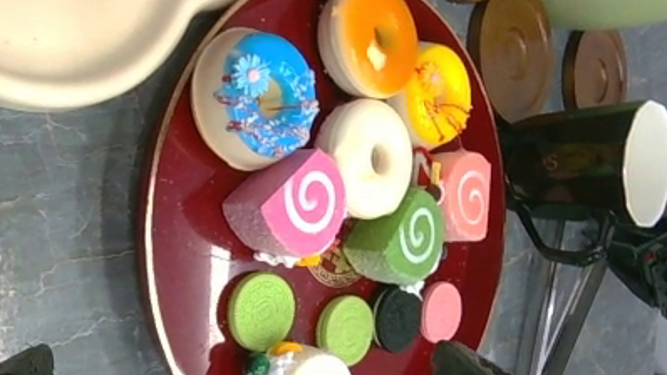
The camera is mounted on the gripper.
The pink sweet at (285, 213) is approximately 63 mm in width.
In camera coordinates, the blue donut has a depth of 315 mm.
The camera is separated from the pink sweet at (285, 213) by 331 mm.
